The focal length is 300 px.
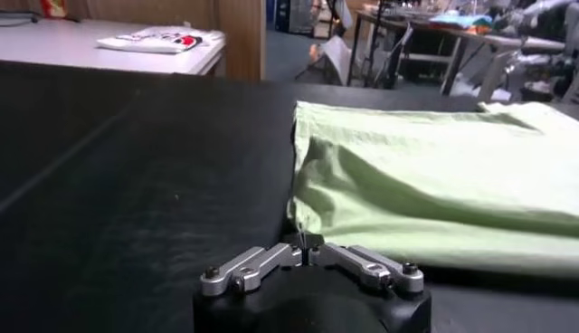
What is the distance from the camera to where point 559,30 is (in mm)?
2086

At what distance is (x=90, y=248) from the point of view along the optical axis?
0.21 meters

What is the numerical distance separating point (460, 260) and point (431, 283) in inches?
1.77

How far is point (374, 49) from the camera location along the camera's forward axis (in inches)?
86.59

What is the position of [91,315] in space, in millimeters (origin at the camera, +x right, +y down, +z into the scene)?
(-115, 85, 171)

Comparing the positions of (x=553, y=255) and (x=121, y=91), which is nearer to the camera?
(x=553, y=255)

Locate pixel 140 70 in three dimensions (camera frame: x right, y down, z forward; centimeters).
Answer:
(-30.5, -19.9, 60.4)

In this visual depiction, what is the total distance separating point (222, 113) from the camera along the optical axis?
0.44 m

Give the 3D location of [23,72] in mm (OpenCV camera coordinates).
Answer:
(-470, -167, 522)

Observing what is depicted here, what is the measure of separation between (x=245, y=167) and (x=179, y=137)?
106 mm

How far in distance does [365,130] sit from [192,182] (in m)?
0.23

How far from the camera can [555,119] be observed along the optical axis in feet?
1.62

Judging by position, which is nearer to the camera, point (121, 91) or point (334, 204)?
point (334, 204)

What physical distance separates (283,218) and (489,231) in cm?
17.5

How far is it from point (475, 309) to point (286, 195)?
0.17m

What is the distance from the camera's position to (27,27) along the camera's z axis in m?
0.85

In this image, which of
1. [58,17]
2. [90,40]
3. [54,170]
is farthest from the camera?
[58,17]

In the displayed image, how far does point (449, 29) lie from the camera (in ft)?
5.55

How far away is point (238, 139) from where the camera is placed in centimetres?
37.2

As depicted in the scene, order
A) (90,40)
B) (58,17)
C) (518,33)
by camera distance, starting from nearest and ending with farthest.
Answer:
(90,40) < (58,17) < (518,33)

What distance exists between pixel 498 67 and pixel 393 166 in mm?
1665

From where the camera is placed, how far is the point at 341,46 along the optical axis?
3.21m

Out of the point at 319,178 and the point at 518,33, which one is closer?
the point at 319,178
